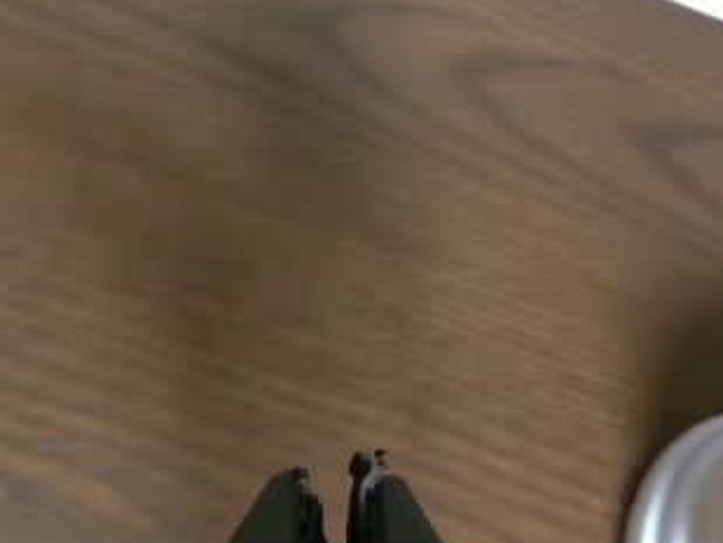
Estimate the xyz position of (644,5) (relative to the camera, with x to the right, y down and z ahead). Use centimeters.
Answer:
(16.8, -15.8, 45.0)

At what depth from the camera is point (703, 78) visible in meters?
0.445

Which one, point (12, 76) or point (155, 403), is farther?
point (12, 76)

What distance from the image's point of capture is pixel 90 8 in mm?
350

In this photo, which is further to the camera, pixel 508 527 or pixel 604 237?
pixel 604 237

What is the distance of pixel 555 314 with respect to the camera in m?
0.369

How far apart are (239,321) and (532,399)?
138mm

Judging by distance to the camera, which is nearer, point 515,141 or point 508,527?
point 508,527

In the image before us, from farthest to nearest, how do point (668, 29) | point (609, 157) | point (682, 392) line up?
point (668, 29), point (609, 157), point (682, 392)

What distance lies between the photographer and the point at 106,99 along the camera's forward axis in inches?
13.33

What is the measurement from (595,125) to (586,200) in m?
0.047

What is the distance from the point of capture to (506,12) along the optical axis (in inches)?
16.50

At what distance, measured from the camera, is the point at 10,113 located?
1.064ft

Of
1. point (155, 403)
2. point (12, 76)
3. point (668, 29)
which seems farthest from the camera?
point (668, 29)

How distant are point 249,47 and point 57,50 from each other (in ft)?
0.291

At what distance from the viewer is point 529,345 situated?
14.17 inches

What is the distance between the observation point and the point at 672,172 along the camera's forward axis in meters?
0.416

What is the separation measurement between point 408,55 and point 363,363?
0.164 metres

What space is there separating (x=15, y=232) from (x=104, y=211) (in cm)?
3.7

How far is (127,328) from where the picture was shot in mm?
311

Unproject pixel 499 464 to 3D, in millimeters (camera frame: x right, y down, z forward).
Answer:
(60, 85, 338)

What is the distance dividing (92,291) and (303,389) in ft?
0.317

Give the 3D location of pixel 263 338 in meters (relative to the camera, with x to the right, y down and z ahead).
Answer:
(-0.042, 0.028, 0.326)
